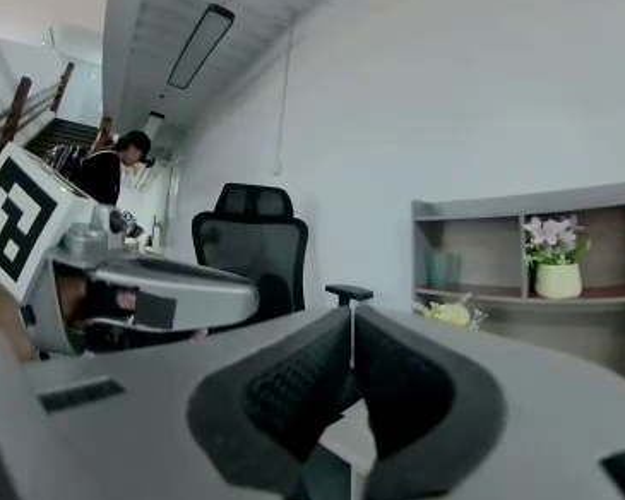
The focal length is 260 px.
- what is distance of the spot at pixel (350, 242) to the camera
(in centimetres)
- 109.8 centimetres
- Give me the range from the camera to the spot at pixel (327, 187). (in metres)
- 1.200 metres
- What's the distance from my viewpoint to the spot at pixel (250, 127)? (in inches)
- 75.7 inches
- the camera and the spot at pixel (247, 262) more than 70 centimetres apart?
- yep
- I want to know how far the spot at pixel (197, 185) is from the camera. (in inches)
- 118.6 inches
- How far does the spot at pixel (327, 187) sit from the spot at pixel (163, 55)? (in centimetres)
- 244.0 centimetres
